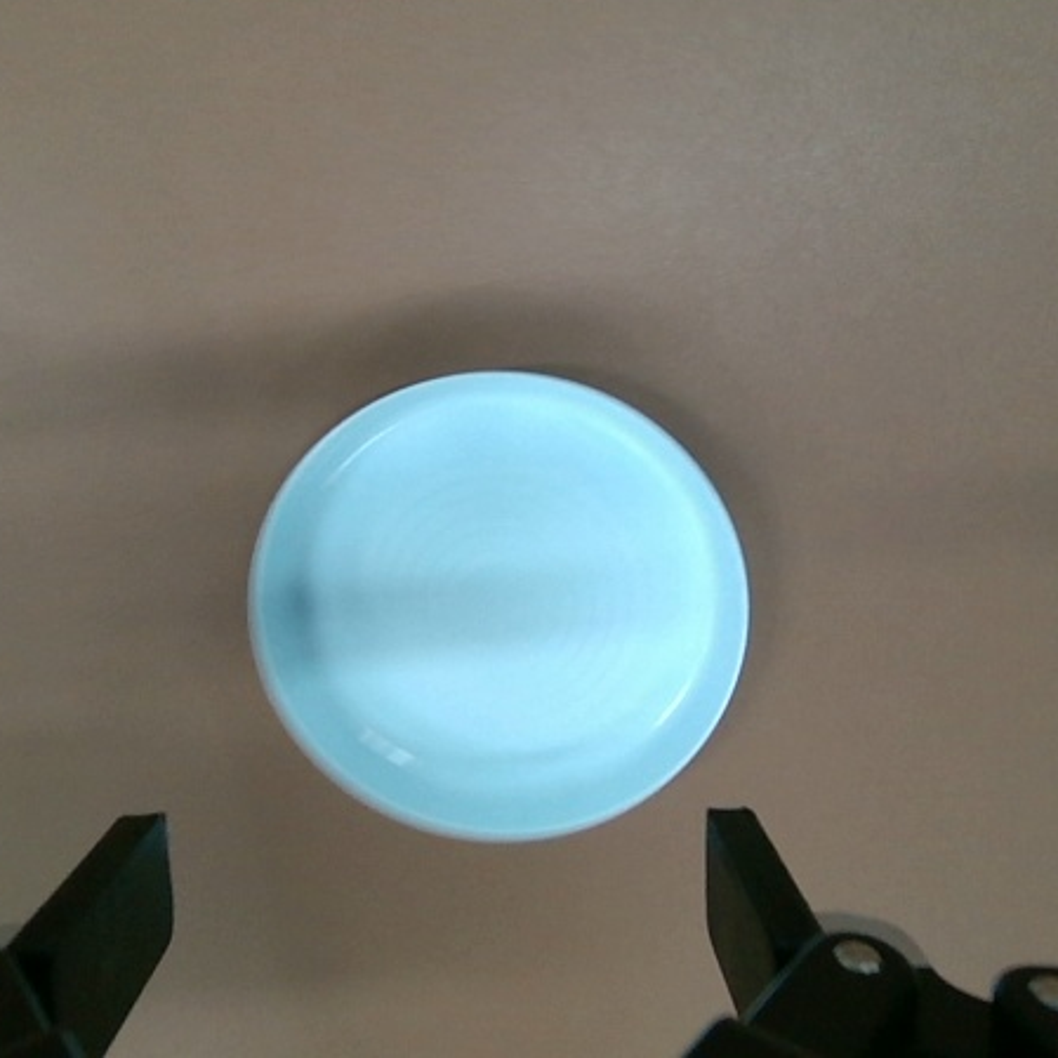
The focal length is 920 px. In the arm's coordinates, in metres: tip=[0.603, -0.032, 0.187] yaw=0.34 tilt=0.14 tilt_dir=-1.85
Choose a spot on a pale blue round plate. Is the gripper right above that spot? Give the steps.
Pale blue round plate: pixel (500, 585)
Going straight down, the gripper lands at: (505, 540)
Gap right in the picture ~ -0.002 m
Gap up in the picture ~ -0.018 m
Picture right, in the arm's axes = (cos(yaw), sin(yaw)) = (cos(0.34), sin(0.34)) = (0.943, 0.333)
Picture up, in the arm's axes = (-sin(yaw), cos(yaw)) = (-0.333, 0.943)
Move = gap right * picture right + gap up * picture up = -0.002 * (0.943, 0.333) + (-0.018) * (-0.333, 0.943) = (0.004, -0.018) m
New position = tip + move = (0.603, -0.032) + (0.004, -0.018) = (0.607, -0.050) m
Length of the move = sqrt(0.004**2 + (-0.018)**2) = 0.018 m
Lined up (within 0.02 m)? 0.018 < 0.02, so yes
